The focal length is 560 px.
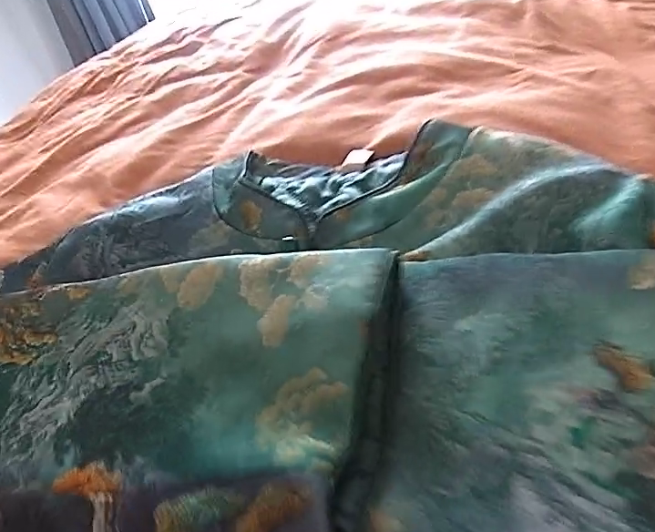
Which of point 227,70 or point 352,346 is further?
point 227,70

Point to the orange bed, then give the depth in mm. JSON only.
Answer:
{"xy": [604, 40], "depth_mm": 587}

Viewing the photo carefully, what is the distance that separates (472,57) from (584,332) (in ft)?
1.367

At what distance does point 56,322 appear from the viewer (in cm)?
26.7

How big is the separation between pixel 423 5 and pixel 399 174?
0.562 metres

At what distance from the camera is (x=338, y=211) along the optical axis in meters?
0.323

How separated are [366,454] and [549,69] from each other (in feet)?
1.523

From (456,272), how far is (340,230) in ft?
0.292

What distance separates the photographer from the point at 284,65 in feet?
2.172

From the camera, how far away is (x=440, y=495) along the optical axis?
0.518 feet

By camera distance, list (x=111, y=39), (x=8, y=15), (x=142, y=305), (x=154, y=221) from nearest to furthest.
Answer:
(x=142, y=305) < (x=154, y=221) < (x=8, y=15) < (x=111, y=39)

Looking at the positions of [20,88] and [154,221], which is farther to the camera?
[20,88]

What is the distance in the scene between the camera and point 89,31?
2.180 meters

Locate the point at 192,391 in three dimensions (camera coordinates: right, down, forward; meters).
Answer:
(-0.051, 0.047, 0.204)

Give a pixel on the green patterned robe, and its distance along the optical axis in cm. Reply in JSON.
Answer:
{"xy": [604, 405], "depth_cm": 16.7}

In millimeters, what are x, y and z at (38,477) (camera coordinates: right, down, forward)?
(-115, 80, 188)

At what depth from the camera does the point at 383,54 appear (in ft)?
1.948

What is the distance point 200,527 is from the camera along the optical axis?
0.164m

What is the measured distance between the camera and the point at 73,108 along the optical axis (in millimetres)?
814
